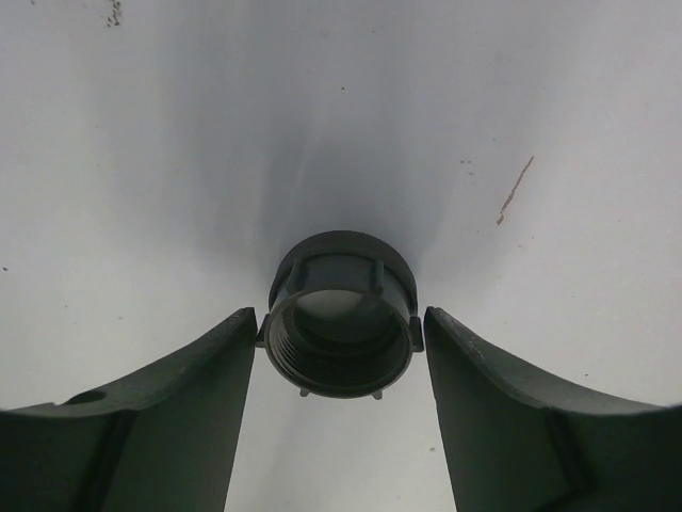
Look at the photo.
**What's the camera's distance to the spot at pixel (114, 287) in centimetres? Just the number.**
17

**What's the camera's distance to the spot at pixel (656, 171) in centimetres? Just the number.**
13

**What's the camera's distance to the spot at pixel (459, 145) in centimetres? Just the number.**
13

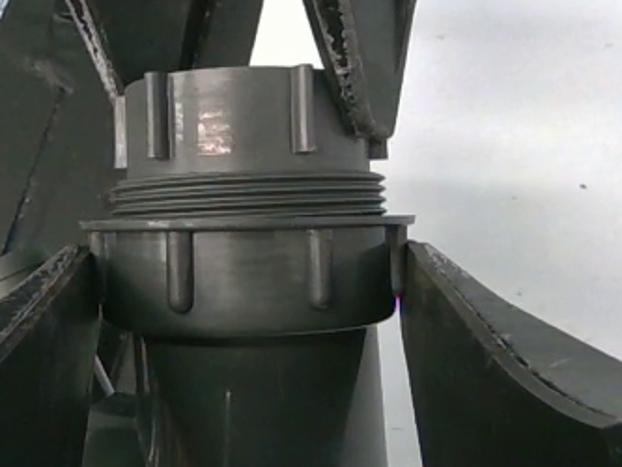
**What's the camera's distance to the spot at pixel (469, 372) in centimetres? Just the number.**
10

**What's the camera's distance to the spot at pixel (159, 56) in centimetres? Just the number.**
17

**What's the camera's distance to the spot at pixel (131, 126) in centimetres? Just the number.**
14

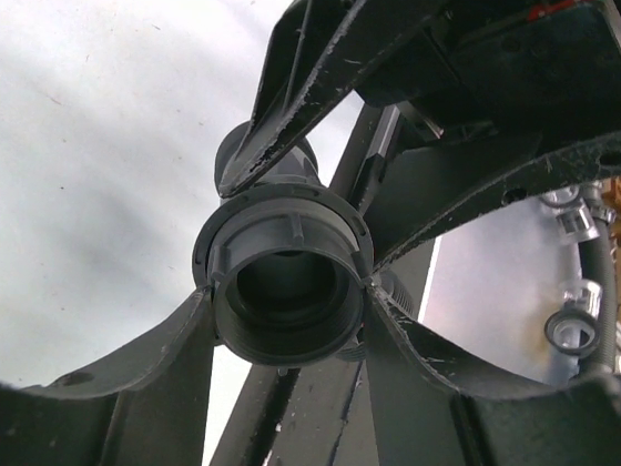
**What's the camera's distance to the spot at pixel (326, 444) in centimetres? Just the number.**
36

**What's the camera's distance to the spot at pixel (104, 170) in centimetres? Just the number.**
30

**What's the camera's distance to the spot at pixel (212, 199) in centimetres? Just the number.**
35

